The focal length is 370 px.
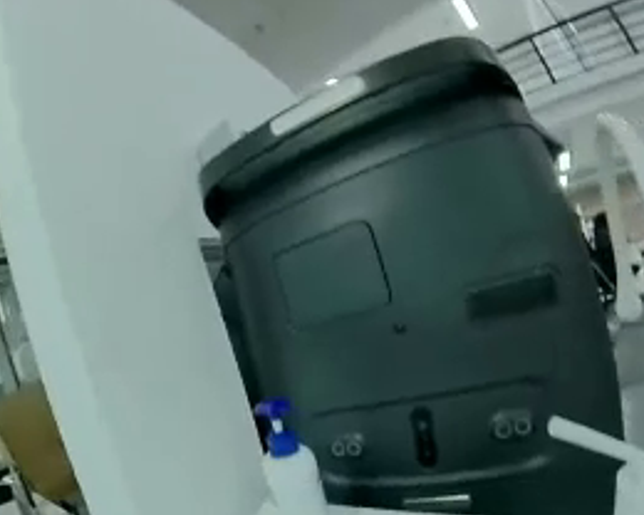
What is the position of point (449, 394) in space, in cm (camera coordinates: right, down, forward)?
(17.7, 17.1, 49.4)

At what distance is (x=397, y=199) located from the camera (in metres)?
0.536

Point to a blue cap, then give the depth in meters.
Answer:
(283, 444), 0.335 meters

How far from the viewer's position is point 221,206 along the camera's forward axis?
63.4 cm

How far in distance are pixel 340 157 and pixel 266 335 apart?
11.50 inches

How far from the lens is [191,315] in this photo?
522 mm

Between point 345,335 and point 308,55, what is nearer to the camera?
point 345,335

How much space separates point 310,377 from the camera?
1.852ft

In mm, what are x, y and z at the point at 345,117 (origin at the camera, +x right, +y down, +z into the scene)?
(35, -182, 522)

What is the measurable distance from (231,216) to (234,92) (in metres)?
2.147

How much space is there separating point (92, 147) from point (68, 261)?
195 mm

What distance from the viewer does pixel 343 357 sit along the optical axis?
1.792 ft

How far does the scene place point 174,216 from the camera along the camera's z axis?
56.9 centimetres

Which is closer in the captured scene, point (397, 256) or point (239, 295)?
point (397, 256)

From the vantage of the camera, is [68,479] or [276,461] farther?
[68,479]

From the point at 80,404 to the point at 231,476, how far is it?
247mm

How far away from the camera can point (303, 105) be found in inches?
20.19

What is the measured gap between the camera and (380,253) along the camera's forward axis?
1.765 feet
